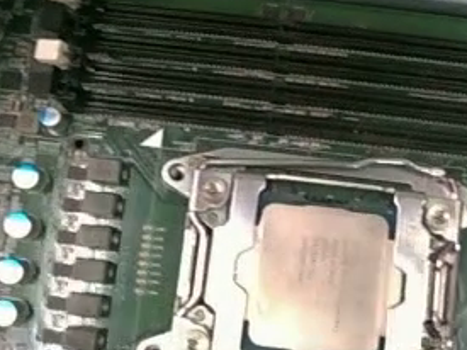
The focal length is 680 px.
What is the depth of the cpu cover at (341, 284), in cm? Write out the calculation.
True span ≈ 8.2 cm
Opposite edges: (181, 273), (455, 293)
Apparent span = √((455 - 181)² + (293 - 273)²) = 275 px
Distance = focal length · true span / apparent span = 680 · 8.2 / 275 = 20.3 cm
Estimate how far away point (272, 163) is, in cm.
20.9
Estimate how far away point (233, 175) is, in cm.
20.6
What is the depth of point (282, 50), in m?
0.214
